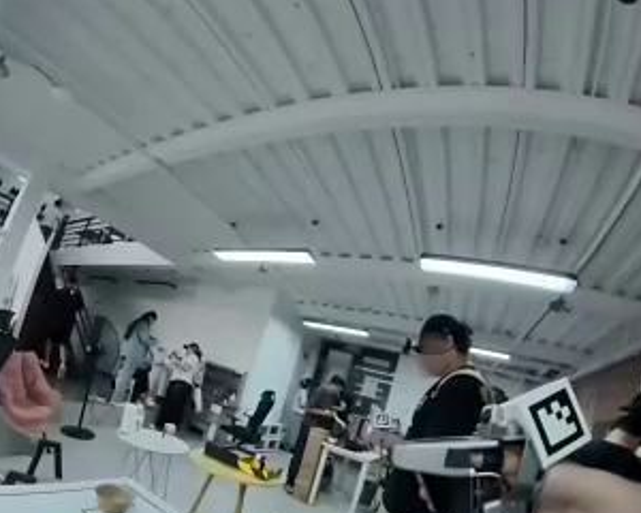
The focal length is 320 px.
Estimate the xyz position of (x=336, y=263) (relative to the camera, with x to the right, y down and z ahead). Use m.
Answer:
(0.190, 0.084, 3.928)

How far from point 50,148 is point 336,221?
9.958 ft

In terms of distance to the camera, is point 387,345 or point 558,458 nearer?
point 558,458

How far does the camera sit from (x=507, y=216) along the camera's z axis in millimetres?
2455

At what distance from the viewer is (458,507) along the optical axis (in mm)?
256

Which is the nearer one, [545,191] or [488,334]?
[545,191]

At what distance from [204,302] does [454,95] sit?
4482mm

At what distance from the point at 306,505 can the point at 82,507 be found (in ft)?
10.103

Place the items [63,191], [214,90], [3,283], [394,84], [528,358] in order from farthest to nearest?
1. [528,358]
2. [63,191]
3. [3,283]
4. [214,90]
5. [394,84]

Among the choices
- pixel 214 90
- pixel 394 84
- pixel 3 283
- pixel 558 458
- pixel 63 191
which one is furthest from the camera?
pixel 63 191

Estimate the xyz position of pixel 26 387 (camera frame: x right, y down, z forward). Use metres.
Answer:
(-2.714, 1.015, 2.078)

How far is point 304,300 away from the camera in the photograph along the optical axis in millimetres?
5501

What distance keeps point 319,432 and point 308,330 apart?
7.315ft

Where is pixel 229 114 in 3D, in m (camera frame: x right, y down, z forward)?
(-0.597, -1.017, 2.265)

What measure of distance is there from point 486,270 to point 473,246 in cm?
47.4

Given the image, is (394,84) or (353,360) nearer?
(394,84)

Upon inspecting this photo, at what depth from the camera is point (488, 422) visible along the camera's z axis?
0.960 ft

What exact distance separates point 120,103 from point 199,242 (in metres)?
2.487

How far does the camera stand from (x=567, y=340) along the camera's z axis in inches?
158.43

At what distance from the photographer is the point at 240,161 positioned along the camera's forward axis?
9.013 feet

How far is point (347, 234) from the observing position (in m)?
3.437

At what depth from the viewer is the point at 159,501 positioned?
69.5 cm

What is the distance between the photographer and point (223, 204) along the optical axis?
3456 millimetres
